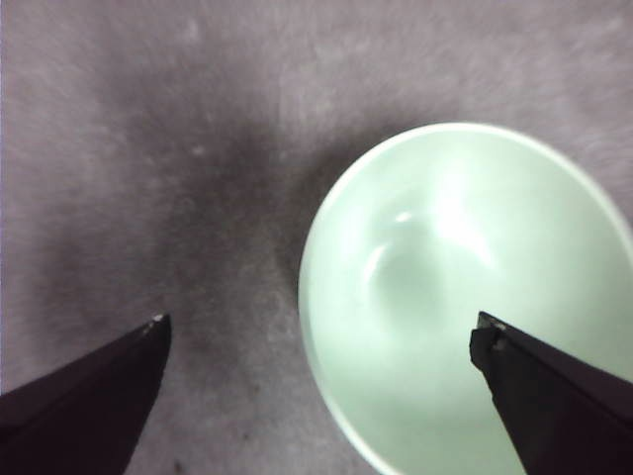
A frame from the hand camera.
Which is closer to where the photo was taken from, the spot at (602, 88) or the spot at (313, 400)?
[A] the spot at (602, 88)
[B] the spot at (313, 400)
B
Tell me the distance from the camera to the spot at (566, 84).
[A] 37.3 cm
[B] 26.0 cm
B
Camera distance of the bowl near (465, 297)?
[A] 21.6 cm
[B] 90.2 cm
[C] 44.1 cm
A
